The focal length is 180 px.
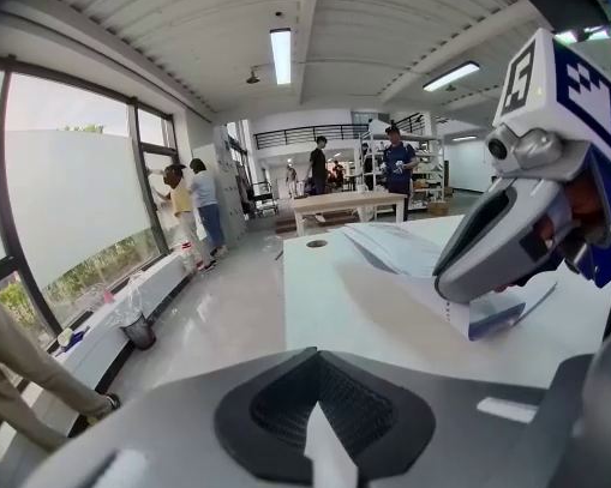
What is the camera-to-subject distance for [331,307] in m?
0.237

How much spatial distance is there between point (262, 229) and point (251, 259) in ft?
5.443

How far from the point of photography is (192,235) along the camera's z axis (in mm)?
2207

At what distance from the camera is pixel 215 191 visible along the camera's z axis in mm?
2861

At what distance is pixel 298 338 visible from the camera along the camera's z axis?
19.1cm

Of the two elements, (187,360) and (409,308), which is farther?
(187,360)

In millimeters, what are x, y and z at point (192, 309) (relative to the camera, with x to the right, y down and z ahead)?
(-1148, 645, 1595)

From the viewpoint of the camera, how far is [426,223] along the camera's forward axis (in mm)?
553

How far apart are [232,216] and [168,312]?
198.0cm

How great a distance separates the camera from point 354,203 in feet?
4.882

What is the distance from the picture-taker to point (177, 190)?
6.838 ft

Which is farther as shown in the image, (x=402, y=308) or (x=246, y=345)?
(x=246, y=345)

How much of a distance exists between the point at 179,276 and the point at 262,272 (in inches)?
40.58

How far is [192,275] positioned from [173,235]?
28.42 inches

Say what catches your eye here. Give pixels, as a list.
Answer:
- book (412,253)

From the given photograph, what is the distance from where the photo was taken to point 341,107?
3585 mm

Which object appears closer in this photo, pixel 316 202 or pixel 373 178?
pixel 316 202

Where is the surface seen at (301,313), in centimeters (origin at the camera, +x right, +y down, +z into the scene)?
(-0.6, 9.5, 23.5)
